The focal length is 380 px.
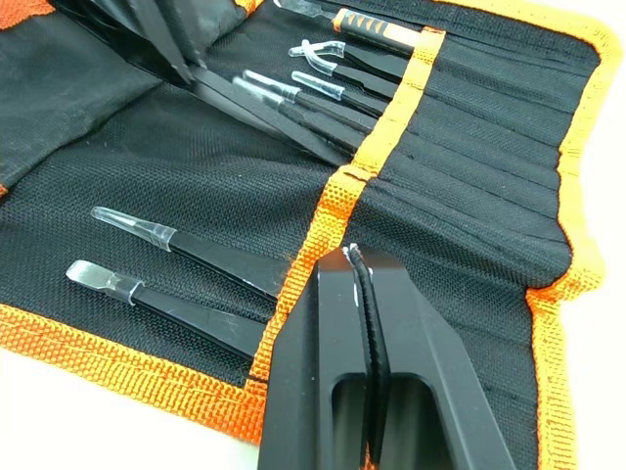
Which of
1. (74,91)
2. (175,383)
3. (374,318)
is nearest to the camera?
(374,318)

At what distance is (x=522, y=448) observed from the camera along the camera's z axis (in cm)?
8.4

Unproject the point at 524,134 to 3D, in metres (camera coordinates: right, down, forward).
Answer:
(0.079, -0.036, 0.143)

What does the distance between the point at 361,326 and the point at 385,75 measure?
12.5cm

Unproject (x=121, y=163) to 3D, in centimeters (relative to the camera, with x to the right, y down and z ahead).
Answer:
(-5.8, -2.1, 11.9)

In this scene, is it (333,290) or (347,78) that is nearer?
(333,290)

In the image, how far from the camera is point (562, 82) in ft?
0.52

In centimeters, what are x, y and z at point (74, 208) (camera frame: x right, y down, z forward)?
(-6.6, -0.7, 10.9)

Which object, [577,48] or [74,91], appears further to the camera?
[577,48]

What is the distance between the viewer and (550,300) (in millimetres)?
102

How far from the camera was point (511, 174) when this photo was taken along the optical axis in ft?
0.43

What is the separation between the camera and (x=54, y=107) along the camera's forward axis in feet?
0.44

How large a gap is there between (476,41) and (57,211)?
173mm

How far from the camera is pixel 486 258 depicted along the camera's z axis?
100mm

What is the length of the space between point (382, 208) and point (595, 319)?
6.2 cm

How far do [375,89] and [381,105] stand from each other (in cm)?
1.0

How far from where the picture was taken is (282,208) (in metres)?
0.11

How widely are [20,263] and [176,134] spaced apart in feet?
0.20

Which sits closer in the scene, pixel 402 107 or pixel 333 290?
pixel 333 290

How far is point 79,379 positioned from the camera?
3.55 inches

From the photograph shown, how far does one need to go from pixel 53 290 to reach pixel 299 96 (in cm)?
9.9

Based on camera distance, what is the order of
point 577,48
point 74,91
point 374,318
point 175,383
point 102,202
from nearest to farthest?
1. point 374,318
2. point 175,383
3. point 102,202
4. point 74,91
5. point 577,48

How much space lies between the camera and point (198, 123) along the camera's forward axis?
0.13 m
